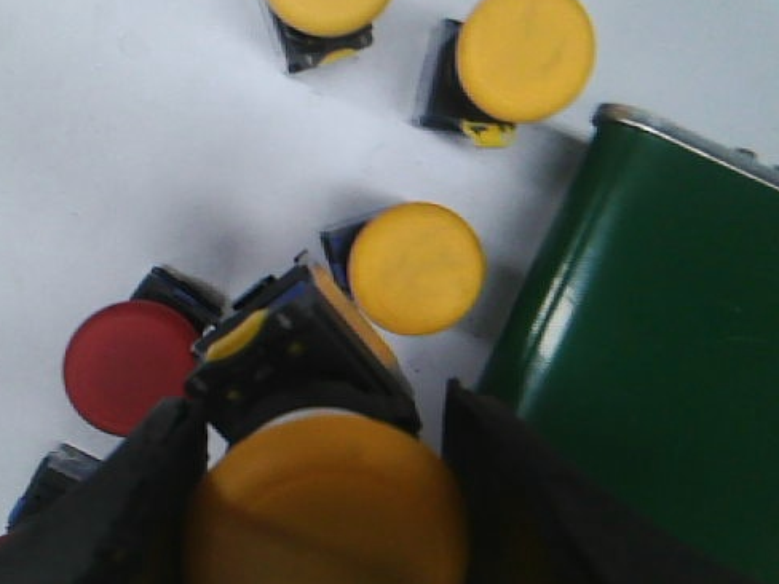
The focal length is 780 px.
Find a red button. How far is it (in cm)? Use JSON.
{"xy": [126, 355], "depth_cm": 21.3}
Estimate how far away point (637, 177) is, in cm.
22.5
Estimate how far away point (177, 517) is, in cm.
10.3
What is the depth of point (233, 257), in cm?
28.9
